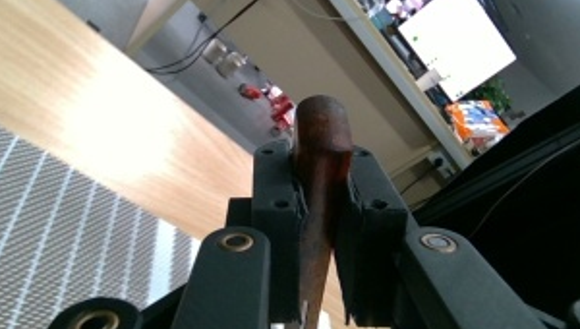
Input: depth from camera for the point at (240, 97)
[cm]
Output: ~214.0 cm
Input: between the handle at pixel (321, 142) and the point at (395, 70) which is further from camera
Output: The point at (395, 70)
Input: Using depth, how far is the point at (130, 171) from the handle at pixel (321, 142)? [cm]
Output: ~16.1 cm
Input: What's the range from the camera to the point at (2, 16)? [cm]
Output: ~20.3 cm
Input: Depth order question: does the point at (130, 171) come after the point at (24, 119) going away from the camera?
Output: Yes
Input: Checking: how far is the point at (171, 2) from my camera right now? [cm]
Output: ~141.1 cm
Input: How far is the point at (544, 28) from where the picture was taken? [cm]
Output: ~372.7 cm
